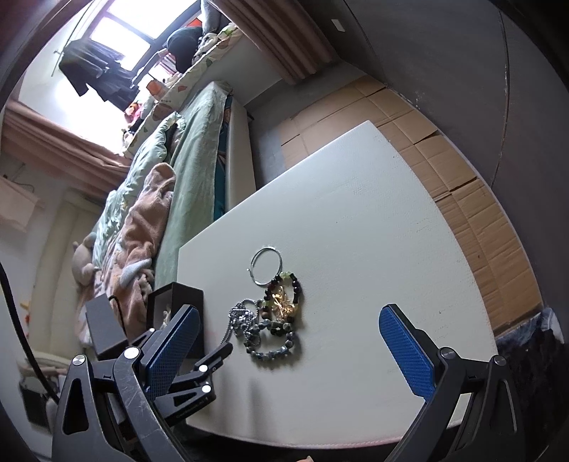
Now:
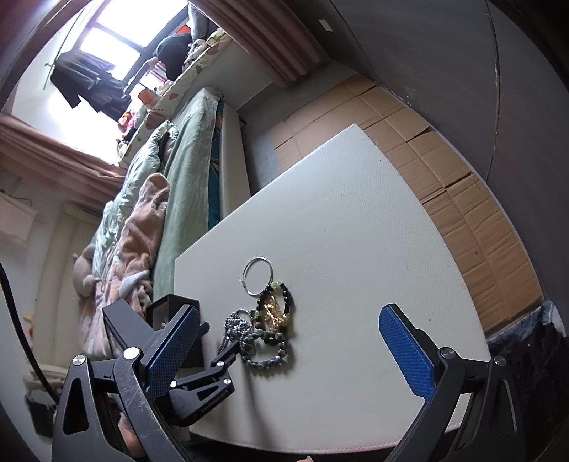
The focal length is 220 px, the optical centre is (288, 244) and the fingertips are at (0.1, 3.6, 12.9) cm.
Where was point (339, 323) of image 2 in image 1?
[349, 315]
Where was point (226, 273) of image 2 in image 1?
[232, 263]
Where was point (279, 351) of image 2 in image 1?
[287, 342]
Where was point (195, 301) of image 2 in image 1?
[199, 291]
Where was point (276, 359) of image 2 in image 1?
[282, 350]
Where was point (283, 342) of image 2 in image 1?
[291, 333]
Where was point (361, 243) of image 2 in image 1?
[373, 237]
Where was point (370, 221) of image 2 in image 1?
[383, 215]
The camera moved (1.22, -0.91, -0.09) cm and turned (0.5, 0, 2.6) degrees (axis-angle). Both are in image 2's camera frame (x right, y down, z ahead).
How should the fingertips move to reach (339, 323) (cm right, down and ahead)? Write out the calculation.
Same point in image 1: (349, 315)
Lens distortion: too large to triangulate
Depth by eye ≈ 19.7 cm
Right of the camera ≈ 4.9 cm
Down from the camera ≈ 7.5 cm
Offset = (right, down, depth) − fingertips = (4.9, 7.5, 19.7) − (0.1, 3.6, 12.9) = (4.8, 3.9, 6.8) cm
Would closing now pinch that exact spot? no
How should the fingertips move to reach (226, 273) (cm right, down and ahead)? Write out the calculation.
Same point in image 1: (232, 263)
Lens distortion: small
With the camera's turn undone = (232, 263) rotated by (-0.5, 0, -2.6) degrees = (233, 267)
Shift in x = 233 − 226 = 7 px, too small to triangulate
Depth by eye ≈ 32.2 cm
Right of the camera ≈ -9.3 cm
Down from the camera ≈ 4.3 cm
Offset = (right, down, depth) − fingertips = (-9.3, 4.3, 32.2) − (0.1, 3.6, 12.9) = (-9.4, 0.7, 19.3) cm
Would closing now pinch that exact spot? no
